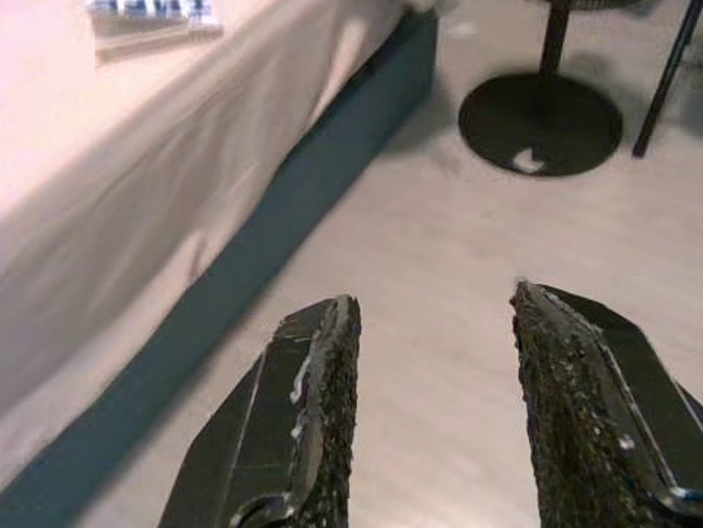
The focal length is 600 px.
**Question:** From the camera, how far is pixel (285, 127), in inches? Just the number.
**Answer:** 32.0

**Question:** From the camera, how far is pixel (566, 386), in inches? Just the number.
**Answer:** 3.0

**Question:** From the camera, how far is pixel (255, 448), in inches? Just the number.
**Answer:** 2.7

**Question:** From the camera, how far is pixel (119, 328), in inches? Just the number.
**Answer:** 27.0

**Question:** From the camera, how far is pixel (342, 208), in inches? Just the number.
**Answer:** 41.7

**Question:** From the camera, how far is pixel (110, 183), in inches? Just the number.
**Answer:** 24.1

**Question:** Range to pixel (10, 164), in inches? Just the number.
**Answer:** 23.2

